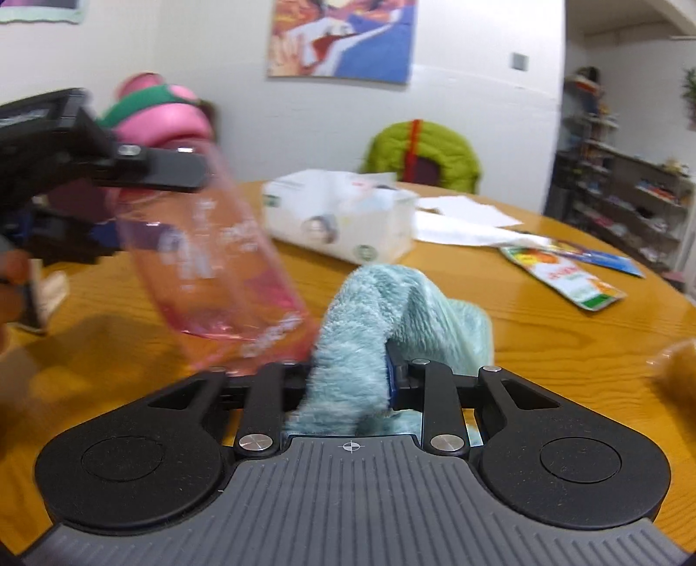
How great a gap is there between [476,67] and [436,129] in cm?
42.4

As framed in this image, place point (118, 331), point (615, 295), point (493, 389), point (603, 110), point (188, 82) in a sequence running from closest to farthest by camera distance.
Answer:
point (493, 389)
point (118, 331)
point (615, 295)
point (188, 82)
point (603, 110)

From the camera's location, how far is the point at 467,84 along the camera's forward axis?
4.295 ft

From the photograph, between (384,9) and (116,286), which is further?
(384,9)

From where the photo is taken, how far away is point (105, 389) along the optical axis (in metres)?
0.157

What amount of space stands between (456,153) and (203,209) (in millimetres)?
1369

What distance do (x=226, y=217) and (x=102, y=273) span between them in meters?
0.260

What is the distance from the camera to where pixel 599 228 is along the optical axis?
8.295ft

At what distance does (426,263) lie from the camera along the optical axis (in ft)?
1.186

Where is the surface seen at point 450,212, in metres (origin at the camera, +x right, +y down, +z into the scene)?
(0.163, -0.108, 0.538)

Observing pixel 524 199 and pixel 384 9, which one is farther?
pixel 524 199

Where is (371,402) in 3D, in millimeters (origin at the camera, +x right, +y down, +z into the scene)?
(5, 38, 93)

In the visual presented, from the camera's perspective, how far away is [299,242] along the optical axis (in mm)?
360

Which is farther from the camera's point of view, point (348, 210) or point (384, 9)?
point (384, 9)

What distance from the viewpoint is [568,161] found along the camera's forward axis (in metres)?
2.941

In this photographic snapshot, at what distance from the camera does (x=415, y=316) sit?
12.3 centimetres

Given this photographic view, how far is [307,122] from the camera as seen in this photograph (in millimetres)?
1452

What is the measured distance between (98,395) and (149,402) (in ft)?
0.504

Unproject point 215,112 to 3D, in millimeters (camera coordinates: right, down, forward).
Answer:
(-707, -818, 1386)

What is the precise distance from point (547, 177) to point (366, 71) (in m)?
1.093

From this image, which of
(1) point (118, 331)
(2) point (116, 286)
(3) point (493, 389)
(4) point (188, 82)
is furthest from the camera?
(4) point (188, 82)

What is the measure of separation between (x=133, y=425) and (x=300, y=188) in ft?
1.079

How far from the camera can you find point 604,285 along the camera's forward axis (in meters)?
0.339
